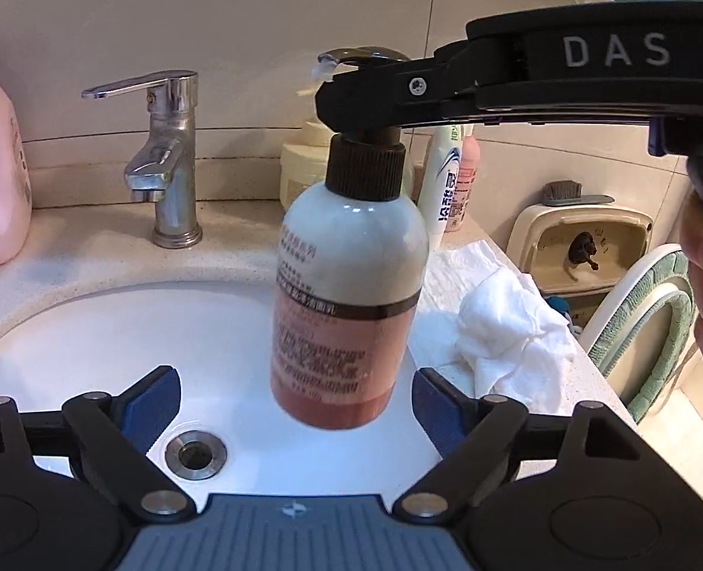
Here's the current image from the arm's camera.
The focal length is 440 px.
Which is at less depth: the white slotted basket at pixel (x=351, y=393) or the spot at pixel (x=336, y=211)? Not in frame.
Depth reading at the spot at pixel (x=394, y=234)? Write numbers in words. Six inches.
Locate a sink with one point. (x=27, y=323)
